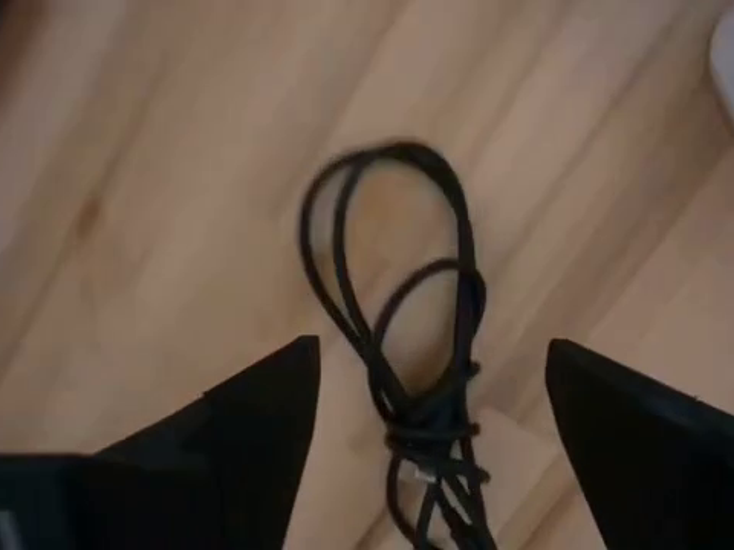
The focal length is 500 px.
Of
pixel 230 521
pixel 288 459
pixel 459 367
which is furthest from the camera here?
pixel 459 367

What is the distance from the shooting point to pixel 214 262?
0.211 m

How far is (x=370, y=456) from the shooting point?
220 mm

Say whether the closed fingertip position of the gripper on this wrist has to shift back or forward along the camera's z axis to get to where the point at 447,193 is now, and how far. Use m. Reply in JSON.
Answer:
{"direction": "forward", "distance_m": 0.093}

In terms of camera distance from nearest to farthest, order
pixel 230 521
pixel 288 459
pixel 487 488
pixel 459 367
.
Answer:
pixel 230 521 → pixel 288 459 → pixel 459 367 → pixel 487 488

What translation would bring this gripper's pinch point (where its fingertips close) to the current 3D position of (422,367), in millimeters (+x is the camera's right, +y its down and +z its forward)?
(7, 20, 105)

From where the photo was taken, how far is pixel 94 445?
22.4 centimetres

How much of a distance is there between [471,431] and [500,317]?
0.050m

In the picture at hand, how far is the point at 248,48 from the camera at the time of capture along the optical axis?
0.655 ft

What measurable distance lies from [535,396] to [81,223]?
206 mm

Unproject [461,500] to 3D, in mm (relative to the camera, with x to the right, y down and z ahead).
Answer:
(40, 94, 204)

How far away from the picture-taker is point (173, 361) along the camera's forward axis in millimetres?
217

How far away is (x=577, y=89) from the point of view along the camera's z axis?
7.80 inches

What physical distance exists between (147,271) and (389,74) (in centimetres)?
12.9

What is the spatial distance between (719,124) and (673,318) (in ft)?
0.275

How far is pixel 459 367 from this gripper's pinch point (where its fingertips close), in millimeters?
96

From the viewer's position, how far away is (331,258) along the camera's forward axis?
20.8cm

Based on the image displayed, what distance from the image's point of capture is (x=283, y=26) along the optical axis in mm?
198

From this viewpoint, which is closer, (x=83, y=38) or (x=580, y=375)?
(x=580, y=375)

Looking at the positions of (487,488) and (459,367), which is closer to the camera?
(459,367)

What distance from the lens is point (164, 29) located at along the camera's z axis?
20.0cm

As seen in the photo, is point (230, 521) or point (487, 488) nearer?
point (230, 521)

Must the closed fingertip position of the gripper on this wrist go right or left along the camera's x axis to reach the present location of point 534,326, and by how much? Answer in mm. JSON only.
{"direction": "right", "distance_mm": 56}

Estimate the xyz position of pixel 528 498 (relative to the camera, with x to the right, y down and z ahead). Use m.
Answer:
(0.074, 0.103, 0.221)

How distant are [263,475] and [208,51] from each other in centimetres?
18.0

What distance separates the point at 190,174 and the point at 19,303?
92 millimetres

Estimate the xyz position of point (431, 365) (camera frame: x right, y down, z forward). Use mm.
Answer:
(28, 39, 213)
